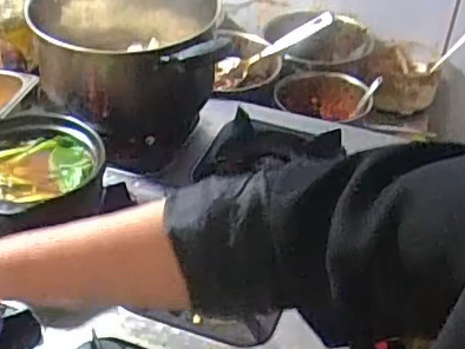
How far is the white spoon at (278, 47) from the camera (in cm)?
115.2
